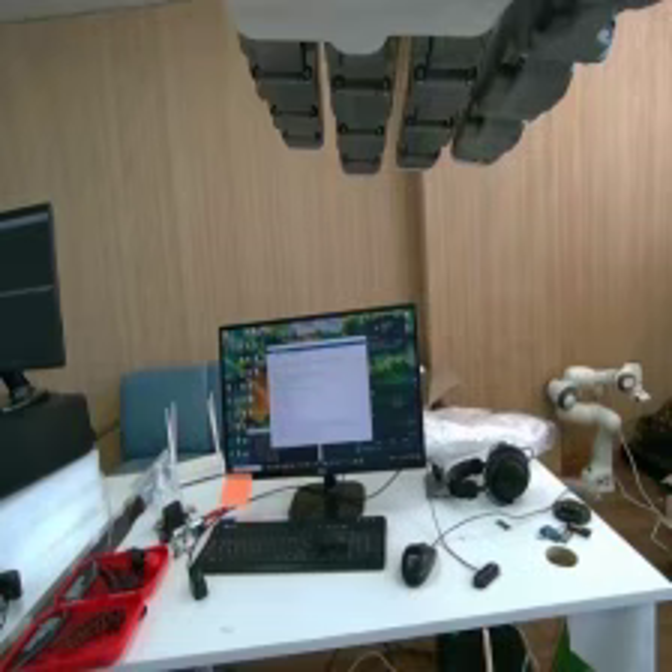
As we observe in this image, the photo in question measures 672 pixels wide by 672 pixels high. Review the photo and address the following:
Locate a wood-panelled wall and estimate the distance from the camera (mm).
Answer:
(136, 196), 2815 mm

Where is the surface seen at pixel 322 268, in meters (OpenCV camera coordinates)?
(-0.123, -0.346, 2.856)

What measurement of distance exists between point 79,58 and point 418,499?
10.196ft

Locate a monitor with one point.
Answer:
[322, 394]

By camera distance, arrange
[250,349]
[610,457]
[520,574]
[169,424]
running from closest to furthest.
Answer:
[520,574] < [250,349] < [169,424] < [610,457]

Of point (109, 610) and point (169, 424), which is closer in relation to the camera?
point (109, 610)

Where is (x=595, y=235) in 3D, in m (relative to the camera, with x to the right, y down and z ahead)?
(1.717, -0.504, 2.745)

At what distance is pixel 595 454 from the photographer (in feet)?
8.641

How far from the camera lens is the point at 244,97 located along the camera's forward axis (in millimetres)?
2771

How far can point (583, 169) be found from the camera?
2.699 metres

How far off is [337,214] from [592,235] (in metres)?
1.720

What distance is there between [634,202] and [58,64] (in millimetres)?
3963

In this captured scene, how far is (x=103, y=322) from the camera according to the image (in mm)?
2861

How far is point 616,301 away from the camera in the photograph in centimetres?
279.6

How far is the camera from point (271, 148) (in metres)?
2.794

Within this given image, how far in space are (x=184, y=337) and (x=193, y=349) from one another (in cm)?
8.8

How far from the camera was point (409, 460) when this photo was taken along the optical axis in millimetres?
1070

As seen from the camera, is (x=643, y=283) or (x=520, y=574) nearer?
(x=520, y=574)

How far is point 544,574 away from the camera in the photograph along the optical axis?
813mm
